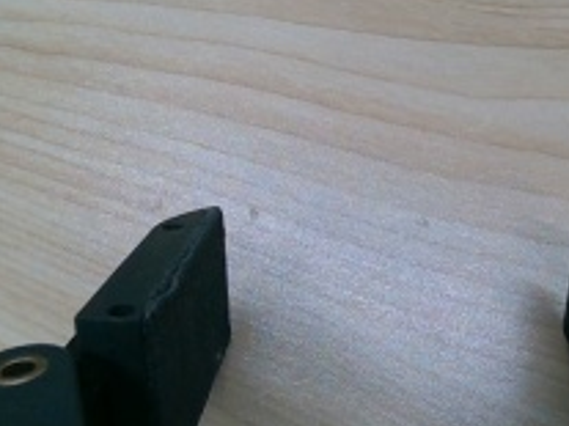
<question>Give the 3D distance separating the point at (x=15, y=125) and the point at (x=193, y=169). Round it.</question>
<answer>A straight line from the point at (x=15, y=125) to the point at (x=193, y=169) would be 4 centimeters long.</answer>
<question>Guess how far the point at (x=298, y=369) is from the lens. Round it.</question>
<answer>Relative to the camera, the point at (x=298, y=369) sits at a depth of 10 centimeters.</answer>
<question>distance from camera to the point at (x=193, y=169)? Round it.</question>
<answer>The scene depth at the point at (x=193, y=169) is 13 centimeters.</answer>
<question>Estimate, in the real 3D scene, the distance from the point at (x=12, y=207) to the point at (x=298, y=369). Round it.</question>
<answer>The distance of the point at (x=12, y=207) from the point at (x=298, y=369) is about 7 centimeters.</answer>
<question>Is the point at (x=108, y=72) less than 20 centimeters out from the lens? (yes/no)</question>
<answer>Yes</answer>
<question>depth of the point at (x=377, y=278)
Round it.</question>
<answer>The point at (x=377, y=278) has a depth from the camera of 11 centimeters.</answer>
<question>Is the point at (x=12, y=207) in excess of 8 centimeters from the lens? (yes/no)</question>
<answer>Yes</answer>
